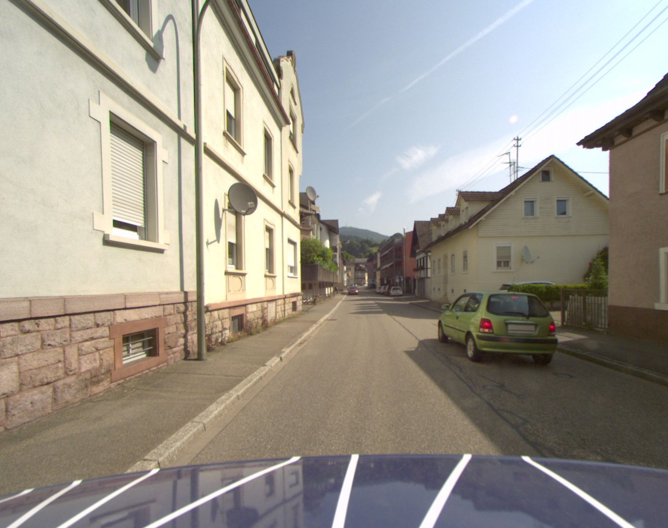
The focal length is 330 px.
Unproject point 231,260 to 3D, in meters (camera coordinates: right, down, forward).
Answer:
(-2.90, -0.06, 9.85)

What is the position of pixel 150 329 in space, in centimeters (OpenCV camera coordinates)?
(-299, 109, 562)

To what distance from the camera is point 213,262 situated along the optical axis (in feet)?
26.5

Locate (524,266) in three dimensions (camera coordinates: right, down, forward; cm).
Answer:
(1146, 19, 1916)

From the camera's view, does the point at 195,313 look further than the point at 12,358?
Yes

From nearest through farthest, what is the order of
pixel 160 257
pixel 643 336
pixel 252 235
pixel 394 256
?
pixel 160 257 → pixel 643 336 → pixel 252 235 → pixel 394 256

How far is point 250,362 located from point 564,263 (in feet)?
64.5

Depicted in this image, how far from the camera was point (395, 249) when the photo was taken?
205 ft

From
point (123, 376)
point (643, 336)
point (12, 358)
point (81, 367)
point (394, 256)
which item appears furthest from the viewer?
point (394, 256)

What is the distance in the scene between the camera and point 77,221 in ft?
14.6

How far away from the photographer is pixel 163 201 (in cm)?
630

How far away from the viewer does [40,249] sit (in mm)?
3926

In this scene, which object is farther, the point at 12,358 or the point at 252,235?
the point at 252,235

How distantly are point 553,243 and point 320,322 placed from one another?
14.9 meters

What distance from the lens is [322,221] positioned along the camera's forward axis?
5768 cm

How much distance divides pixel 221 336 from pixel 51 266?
14.6 ft

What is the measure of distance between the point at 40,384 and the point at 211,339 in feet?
12.6

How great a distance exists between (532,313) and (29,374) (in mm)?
7289

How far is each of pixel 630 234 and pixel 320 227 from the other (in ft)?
149

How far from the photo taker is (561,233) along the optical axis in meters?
19.0

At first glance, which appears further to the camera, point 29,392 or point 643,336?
point 643,336

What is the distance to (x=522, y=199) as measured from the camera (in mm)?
19278

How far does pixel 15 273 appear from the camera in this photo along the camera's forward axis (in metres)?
3.64
